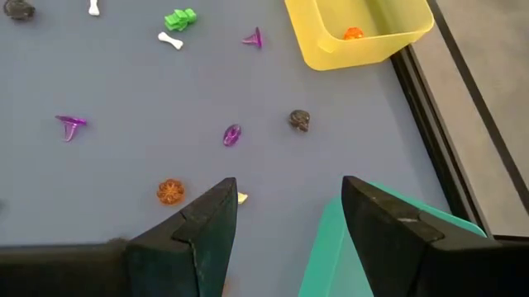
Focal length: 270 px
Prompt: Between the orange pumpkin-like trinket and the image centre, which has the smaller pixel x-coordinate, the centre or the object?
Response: the object

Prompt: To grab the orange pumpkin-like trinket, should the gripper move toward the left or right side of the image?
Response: left

